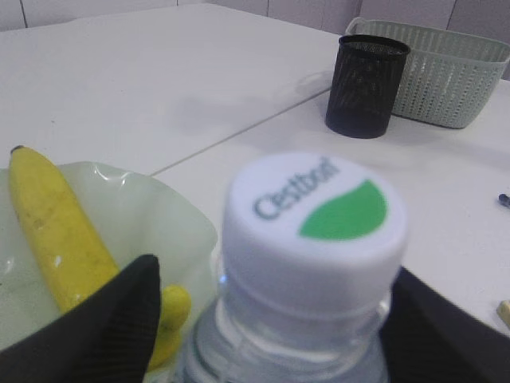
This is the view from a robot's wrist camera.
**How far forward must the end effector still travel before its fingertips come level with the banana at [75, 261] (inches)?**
4 inches

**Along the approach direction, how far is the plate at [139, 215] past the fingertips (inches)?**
6 inches

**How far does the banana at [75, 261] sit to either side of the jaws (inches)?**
4 inches to the left

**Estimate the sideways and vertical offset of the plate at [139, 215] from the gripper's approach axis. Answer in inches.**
4 inches to the left and 2 inches down

